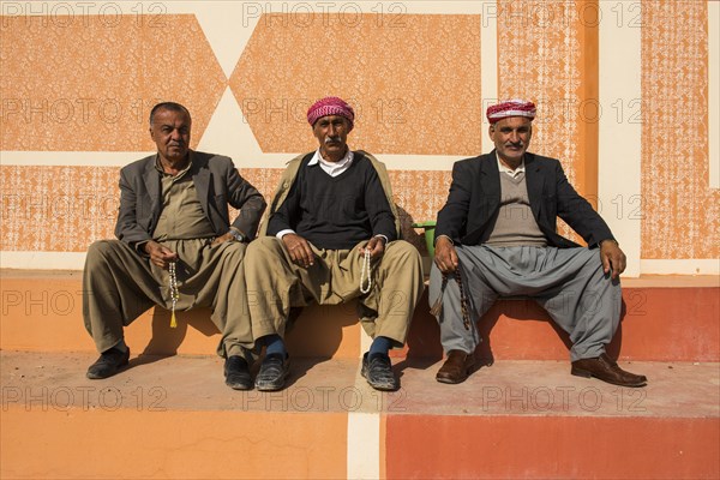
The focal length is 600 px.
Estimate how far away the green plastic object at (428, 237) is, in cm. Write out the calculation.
Endpoints: (414, 222), (433, 256)
Actual size ≈ 25.6 cm
Size in the image = √((433 - 414)² + (256 - 222)²) = 39 px
Depth = focal length · actual size / size in the image = 600 · 25.6 / 39 = 393.8 cm
